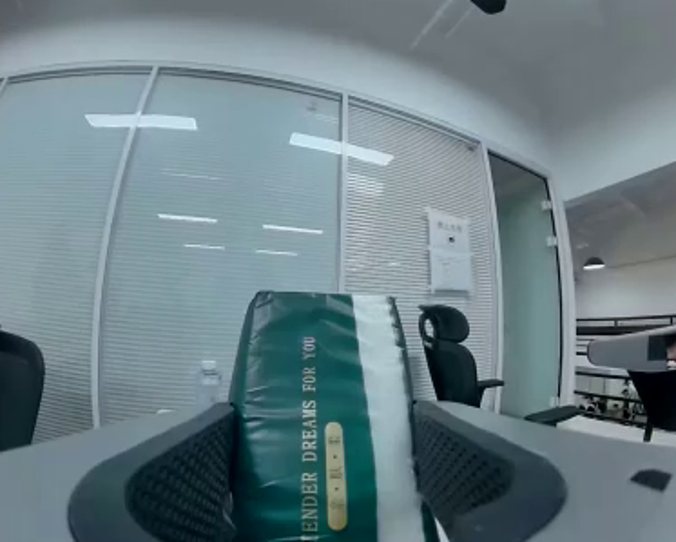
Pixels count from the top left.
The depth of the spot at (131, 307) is 0.97 m.
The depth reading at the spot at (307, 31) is 1.47 m.
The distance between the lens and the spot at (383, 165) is 1.47 m.
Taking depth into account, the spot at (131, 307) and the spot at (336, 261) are 0.94 m apart.
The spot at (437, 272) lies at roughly 1.48 m from the camera.
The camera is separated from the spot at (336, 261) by 1.30 m.
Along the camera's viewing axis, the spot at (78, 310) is 0.88 m out.
